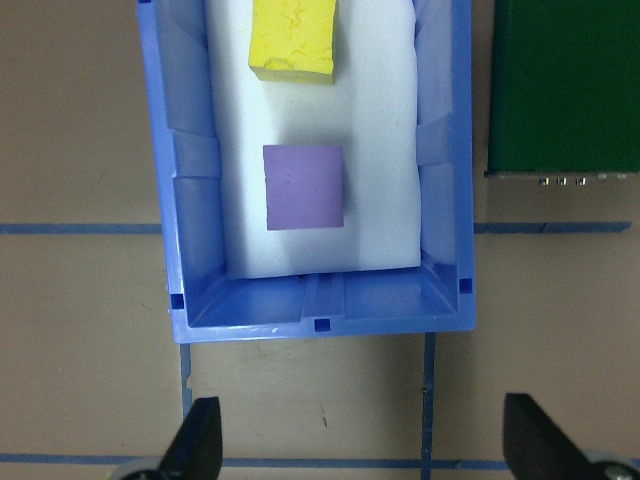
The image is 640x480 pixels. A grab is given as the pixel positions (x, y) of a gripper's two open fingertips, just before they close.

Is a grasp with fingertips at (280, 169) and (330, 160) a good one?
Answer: No

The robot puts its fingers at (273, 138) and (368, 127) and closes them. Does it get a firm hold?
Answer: No

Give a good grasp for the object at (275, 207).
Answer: [[257, 187], [354, 185]]

